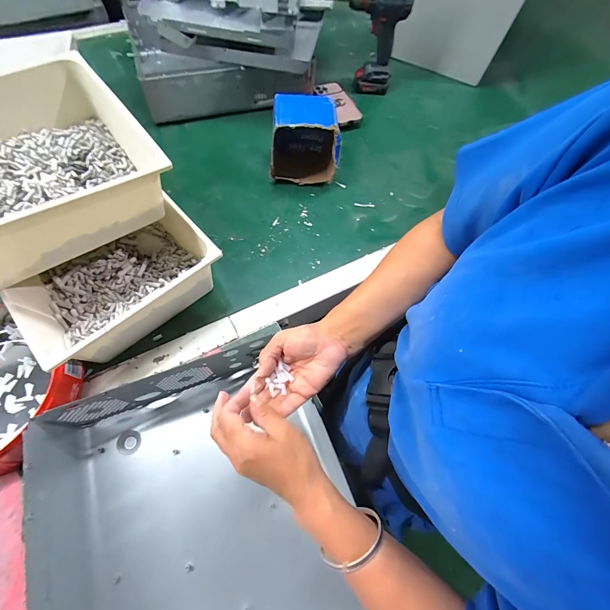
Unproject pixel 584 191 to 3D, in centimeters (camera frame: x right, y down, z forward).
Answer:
(15.5, -6.3, 17.2)

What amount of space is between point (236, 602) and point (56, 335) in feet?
1.46

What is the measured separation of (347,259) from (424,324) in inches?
16.08

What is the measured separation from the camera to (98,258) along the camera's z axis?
1.787 ft

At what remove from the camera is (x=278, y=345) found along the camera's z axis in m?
0.33

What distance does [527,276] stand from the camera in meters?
0.18

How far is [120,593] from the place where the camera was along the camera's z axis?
0.34m

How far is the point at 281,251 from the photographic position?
2.015 feet

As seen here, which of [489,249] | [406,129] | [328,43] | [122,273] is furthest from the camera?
[328,43]

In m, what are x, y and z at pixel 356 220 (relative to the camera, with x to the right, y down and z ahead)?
(0.111, -0.184, 0.658)

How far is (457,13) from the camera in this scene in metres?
1.15

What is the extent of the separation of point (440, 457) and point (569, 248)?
0.476ft

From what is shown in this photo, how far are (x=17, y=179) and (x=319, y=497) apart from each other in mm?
617

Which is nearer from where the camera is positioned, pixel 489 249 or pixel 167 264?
pixel 489 249

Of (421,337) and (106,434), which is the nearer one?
(421,337)

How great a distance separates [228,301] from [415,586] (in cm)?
46.0

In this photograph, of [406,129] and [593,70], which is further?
[593,70]

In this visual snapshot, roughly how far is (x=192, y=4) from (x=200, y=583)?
1.02 m

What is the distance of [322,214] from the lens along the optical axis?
65.6 centimetres

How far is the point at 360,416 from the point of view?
0.36 m

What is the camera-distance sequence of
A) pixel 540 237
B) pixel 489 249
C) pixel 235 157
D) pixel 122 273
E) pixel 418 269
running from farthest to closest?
pixel 235 157 → pixel 122 273 → pixel 418 269 → pixel 489 249 → pixel 540 237

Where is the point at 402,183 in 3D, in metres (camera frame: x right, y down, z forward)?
(0.227, -0.285, 0.711)

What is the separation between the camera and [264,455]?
0.25 meters
